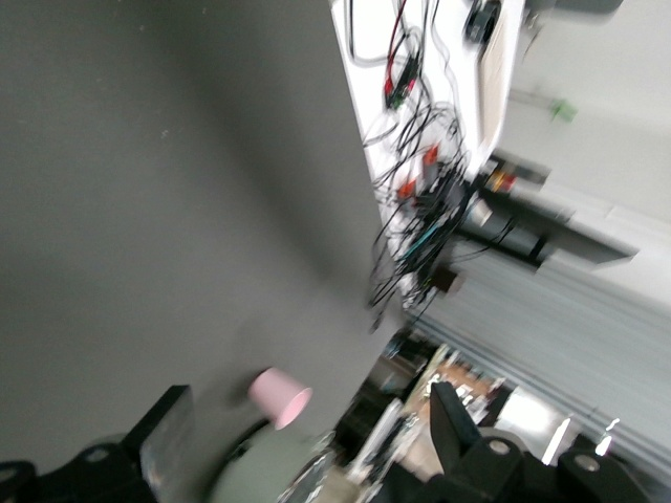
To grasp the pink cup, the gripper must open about 9.9 cm.
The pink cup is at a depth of 71.0 cm.
